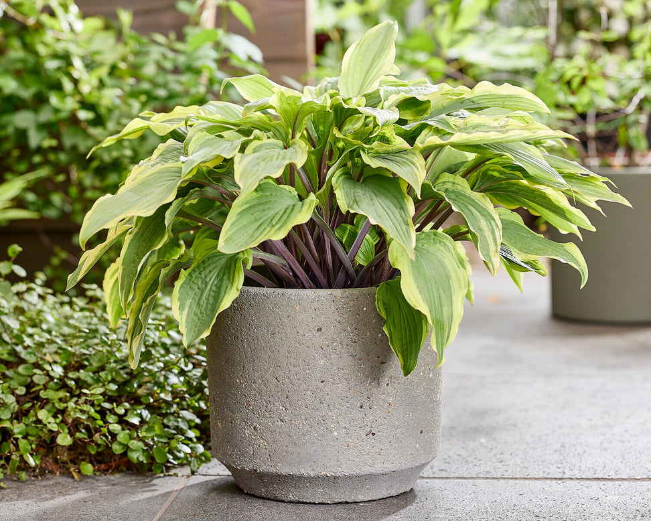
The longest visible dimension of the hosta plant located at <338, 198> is 2 feet.
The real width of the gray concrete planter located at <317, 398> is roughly 1 foot.
